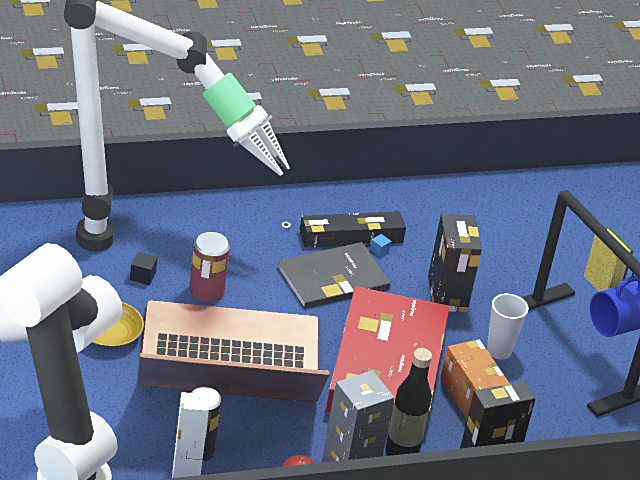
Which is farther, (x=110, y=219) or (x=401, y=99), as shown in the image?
(x=401, y=99)

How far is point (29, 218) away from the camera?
3.944 metres

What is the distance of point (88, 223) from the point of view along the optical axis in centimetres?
386.9

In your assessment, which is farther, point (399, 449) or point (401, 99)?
point (401, 99)

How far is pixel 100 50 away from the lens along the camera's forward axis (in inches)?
221.09

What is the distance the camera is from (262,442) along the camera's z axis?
11.722 ft

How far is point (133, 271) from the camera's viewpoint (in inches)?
150.81

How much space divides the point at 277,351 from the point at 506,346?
1.374 ft

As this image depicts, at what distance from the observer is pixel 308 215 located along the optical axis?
13.089 feet

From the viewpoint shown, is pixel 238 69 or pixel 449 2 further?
pixel 449 2

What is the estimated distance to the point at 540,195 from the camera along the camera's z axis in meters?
4.191

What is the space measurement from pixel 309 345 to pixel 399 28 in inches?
89.45

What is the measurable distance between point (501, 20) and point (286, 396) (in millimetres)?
2563

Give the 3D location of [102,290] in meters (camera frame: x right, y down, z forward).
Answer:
(-0.361, 0.084, 3.449)

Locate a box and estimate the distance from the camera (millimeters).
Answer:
(190, 434), 3381 millimeters

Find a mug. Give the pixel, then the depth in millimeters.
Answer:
(617, 308), 3648 millimeters

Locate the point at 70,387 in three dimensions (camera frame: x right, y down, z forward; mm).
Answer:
(-394, 233, 3283)

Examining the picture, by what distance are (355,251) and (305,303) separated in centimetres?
18.4

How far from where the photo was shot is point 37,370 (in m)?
3.275
